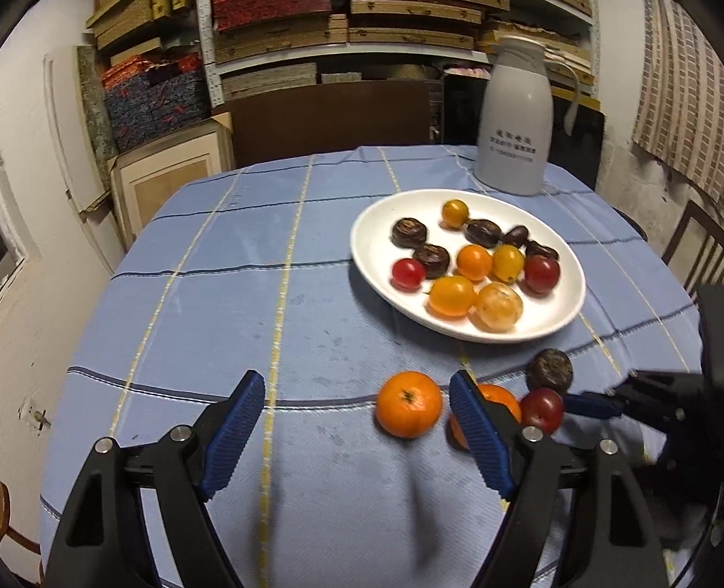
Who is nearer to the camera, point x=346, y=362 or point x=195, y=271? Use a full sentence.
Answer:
Of the two, point x=346, y=362 and point x=195, y=271, the one nearest the camera is point x=346, y=362.
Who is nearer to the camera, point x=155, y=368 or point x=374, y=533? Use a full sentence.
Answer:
Of the two, point x=155, y=368 and point x=374, y=533, the one nearest the camera is point x=374, y=533.
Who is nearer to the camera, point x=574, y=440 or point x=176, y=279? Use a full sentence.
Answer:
Of the two, point x=574, y=440 and point x=176, y=279, the one nearest the camera is point x=574, y=440.
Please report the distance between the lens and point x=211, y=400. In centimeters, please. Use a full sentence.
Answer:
The depth of point x=211, y=400 is 20.2 cm.
